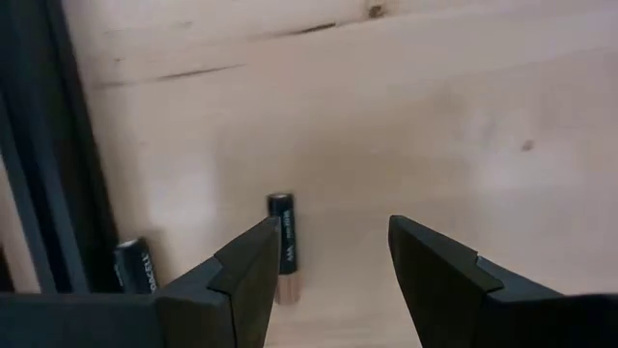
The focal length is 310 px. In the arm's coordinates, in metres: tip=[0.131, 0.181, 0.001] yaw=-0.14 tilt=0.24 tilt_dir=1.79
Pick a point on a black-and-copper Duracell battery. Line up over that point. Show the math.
Black-and-copper Duracell battery: pixel (280, 199)
Where the gripper would land: (340, 219)
Error right in the image ≈ -0.023 m
Error up in the image ≈ 0.008 m
Image right, in the arm's axes = (cos(yaw), sin(yaw)) = (cos(-0.14), sin(-0.14)) = (0.990, -0.140)
Image up, in the arm's axes = (-sin(yaw), cos(yaw)) = (0.140, 0.990)
Move = error right × image right + error up × image up = -0.023 × (0.990, -0.140) + 0.008 × (0.140, 0.990) = (-0.022, 0.011) m
Target = tip + move = (0.131, 0.181) + (-0.022, 0.011) = (0.109, 0.192) m
Length of the move = √((-0.022)² + 0.011²) = 0.025 m
Already lined up (within 0.02 m)? 0.025 ≥ 0.02, so no
